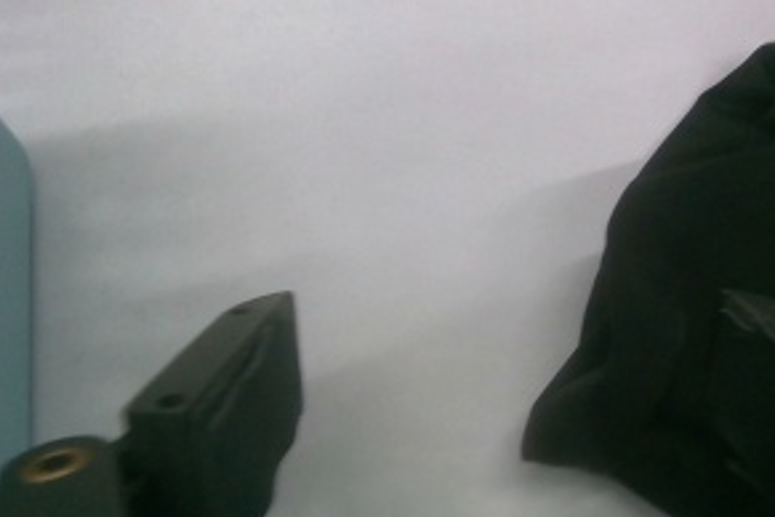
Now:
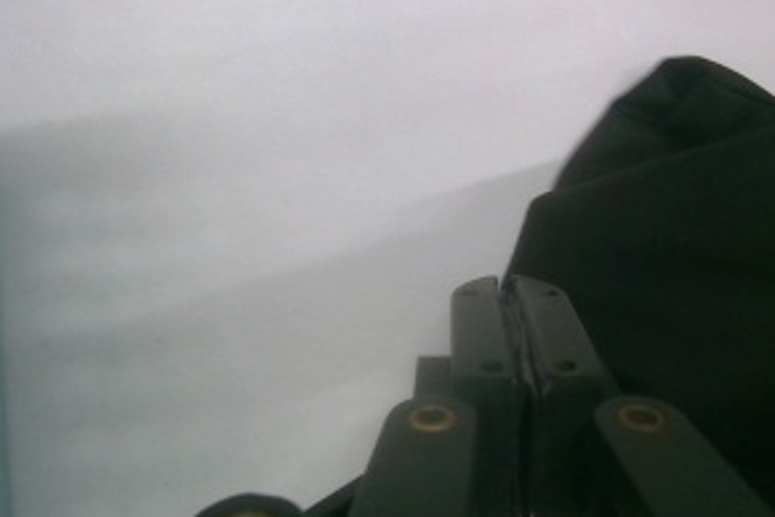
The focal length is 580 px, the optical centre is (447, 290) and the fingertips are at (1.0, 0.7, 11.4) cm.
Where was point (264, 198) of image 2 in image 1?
[317, 203]
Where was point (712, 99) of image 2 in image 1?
out of view
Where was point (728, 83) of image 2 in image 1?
out of view
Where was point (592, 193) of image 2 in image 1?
[693, 178]
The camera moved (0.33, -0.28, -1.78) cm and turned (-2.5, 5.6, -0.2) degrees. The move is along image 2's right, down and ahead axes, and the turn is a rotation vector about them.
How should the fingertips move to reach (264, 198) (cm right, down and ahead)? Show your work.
Match in image 1: (317, 203)
Lens distortion: small
Without the rotation = (317, 203) rotated by (2.5, -5.6, 0.2) degrees = (255, 174)
Shift in y = 174 - 198 = -24 px
Pixels from centre = 174 - 290 = -116 px
Depth = (focal length × move down - pixels from centre × move ahead) / shift = (580 × (-0.28) - (-116) × (-1.78)) / (-24) = (-162.4 - 206.48) / (-24) = -368.88 / (-24) = 15.4 cm
Right of the camera = (x - centre x) × depth / focal length = (264 - 447) × 15.4 / 580 = -4.9 cm
Down from the camera = (y - centre y) × depth / focal length = (198 - 290) × 15.4 / 580 = -2.4 cm
From the fingertips = (right, down, depth) - fingertips = (-4.9, -2.4, 15.4) - (1.0, 0.7, 11.4) = (-5.9, -3.1, 4.0) cm
Between the fingers? no
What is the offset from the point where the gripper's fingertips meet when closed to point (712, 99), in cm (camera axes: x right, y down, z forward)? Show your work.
Match in image 1: out of view, so can't triangulate
Depth by eye ≈ 18.6 cm
Right of the camera = (x - centre x) × depth / focal length = (712 - 447) × 18.6 / 580 = 8.5 cm
Down from the camera = (y - centre y) × depth / focal length = (99 - 290) × 18.6 / 580 = -6.1 cm
From the fingertips = (right, down, depth) - fingertips = (8.5, -6.1, 18.6) - (1.0, 0.7, 11.4) = (7.5, -6.8, 7.2) cm
Between the fingers? no
